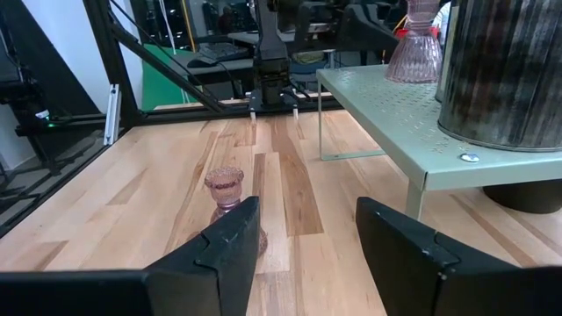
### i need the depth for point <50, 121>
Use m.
around 0.720 meters

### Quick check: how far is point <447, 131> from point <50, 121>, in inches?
around 35.0 inches

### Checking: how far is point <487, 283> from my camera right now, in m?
around 0.047 meters

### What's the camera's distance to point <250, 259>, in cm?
around 8.7 centimeters

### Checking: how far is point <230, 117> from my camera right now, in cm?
around 73.7 centimeters

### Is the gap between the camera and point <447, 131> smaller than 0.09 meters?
no

